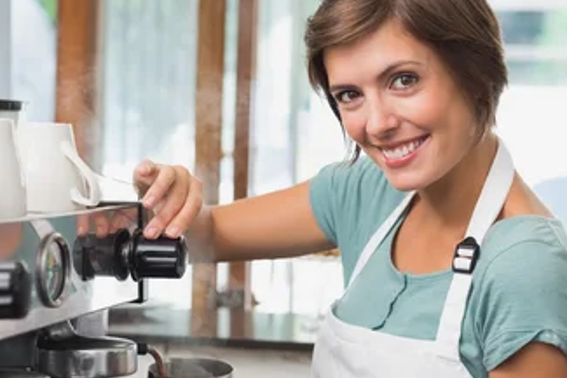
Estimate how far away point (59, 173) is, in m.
1.133
